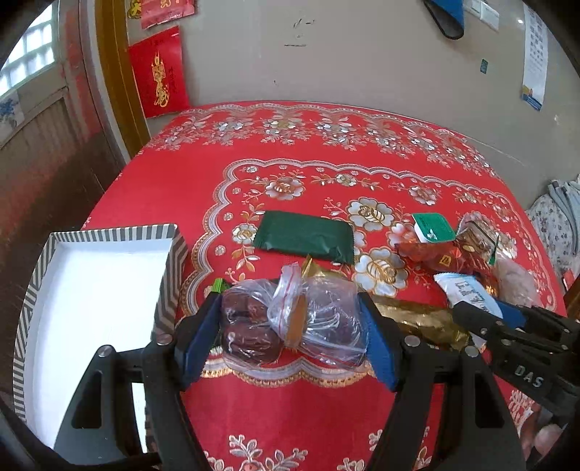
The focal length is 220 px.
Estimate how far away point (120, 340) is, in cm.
14.4
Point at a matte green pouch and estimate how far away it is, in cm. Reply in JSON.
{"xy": [286, 233], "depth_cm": 21.5}
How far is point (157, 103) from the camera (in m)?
0.474
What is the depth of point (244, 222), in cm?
23.4
